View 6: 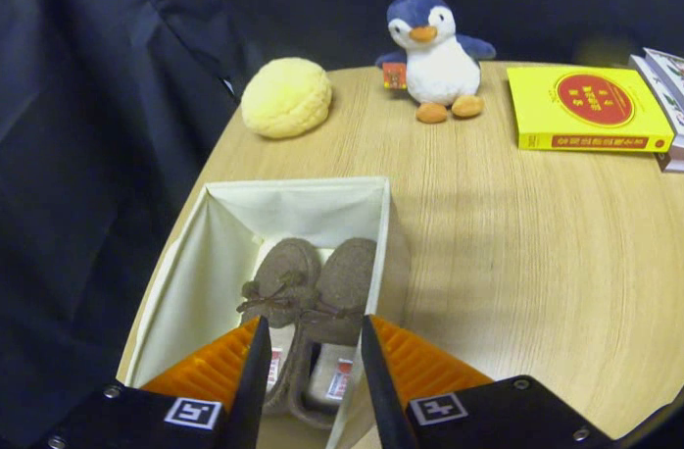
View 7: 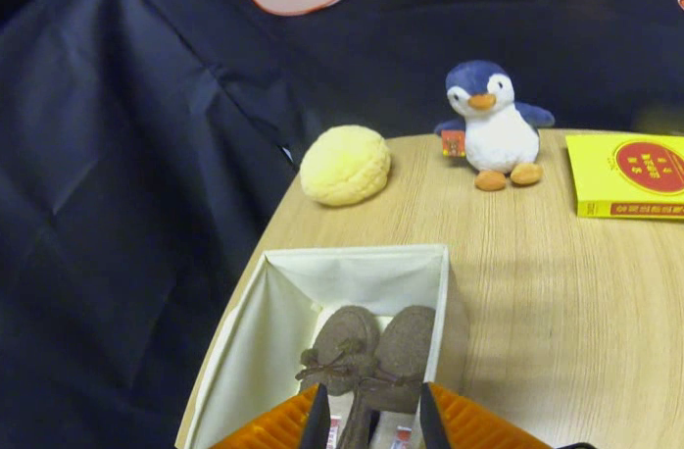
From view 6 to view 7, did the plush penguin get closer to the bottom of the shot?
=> yes
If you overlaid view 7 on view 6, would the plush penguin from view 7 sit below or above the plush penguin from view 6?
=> below
